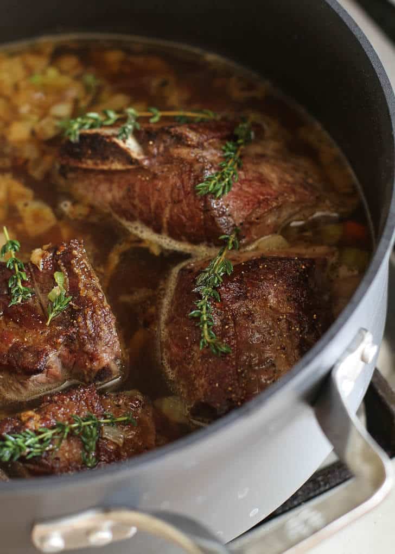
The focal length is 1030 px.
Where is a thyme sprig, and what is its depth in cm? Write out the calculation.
Pixel: (130, 122)
Opposite edges: (60, 126), (216, 114)
Apparent span = sqrt((216 - 60)**2 + (126 - 114)**2) = 156 px
True span ~ 6.8 cm
Distance from the camera = focal length * true span / apparent span = 1030 * 6.8 / 156 = 44.9 cm
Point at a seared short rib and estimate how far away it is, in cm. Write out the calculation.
Pixel: (176, 174)
Opposite edges: (61, 166), (338, 207)
Apparent span = sqrt((338 - 61)**2 + (207 - 166)**2) = 280 px
True span ~ 11.6 cm
Distance from the camera = focal length * true span / apparent span = 1030 * 11.6 / 280 = 42.7 cm
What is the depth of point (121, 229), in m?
0.44
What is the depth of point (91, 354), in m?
0.38
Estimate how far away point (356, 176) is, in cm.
44.6
